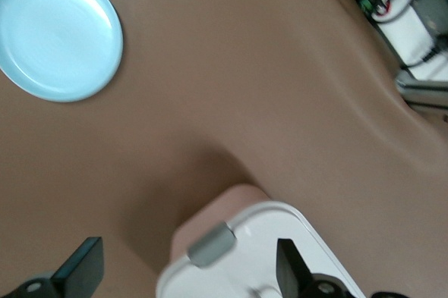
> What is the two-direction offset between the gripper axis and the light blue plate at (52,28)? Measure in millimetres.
left 220, then up 208
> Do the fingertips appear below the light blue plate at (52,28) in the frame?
yes
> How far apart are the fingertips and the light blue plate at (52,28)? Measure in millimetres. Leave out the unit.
416
